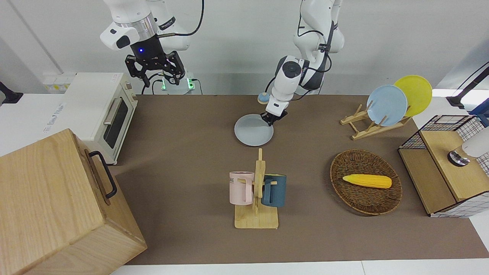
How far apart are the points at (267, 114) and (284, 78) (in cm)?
22.5
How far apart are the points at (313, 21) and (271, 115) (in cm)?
39.7
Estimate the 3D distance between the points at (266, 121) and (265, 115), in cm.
3.7
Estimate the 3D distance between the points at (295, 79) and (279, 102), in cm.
12.5
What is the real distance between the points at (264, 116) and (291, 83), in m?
0.239
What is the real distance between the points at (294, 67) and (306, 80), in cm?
9.7
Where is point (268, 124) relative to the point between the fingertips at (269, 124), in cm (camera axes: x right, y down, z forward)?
-0.6, 0.1, -1.9
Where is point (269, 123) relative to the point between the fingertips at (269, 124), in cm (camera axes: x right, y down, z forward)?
-0.4, -0.2, -2.2
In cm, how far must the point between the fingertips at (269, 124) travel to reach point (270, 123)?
3.2
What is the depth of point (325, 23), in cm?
84.1
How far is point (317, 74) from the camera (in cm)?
88.1
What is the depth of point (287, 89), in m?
0.858
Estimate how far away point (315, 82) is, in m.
0.889
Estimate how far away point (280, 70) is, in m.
0.835
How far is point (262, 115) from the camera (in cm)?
103.7
